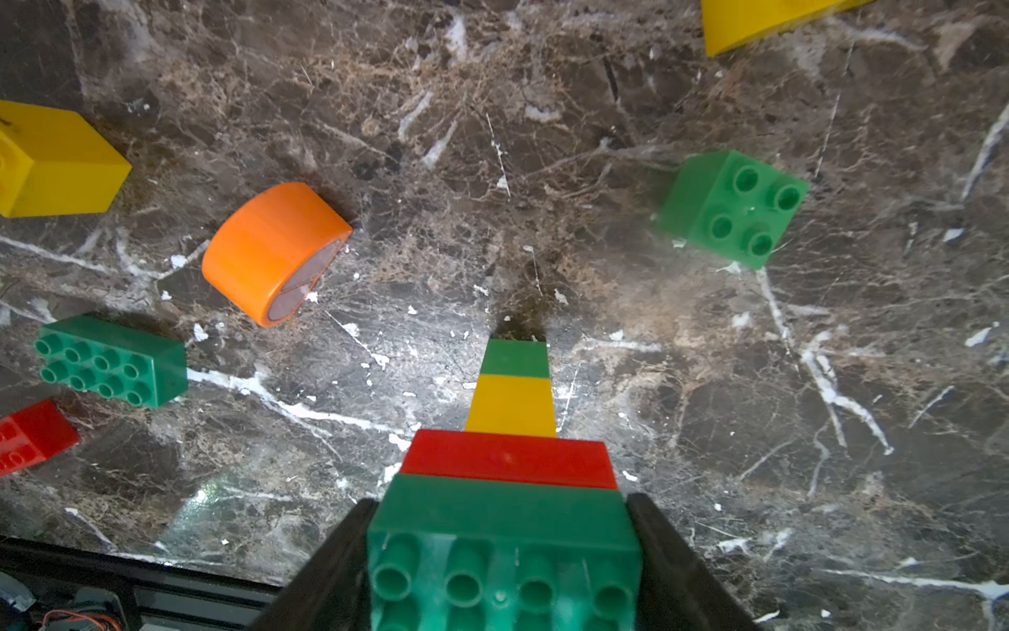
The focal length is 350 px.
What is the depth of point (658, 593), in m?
0.07
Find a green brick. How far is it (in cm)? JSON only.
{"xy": [103, 358], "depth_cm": 18.7}
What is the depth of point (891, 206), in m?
0.16
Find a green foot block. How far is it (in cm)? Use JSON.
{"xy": [730, 206], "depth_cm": 12.8}
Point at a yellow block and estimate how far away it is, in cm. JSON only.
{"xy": [513, 401], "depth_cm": 13.7}
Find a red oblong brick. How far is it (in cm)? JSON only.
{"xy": [446, 454], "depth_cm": 10.4}
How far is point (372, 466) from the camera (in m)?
0.23
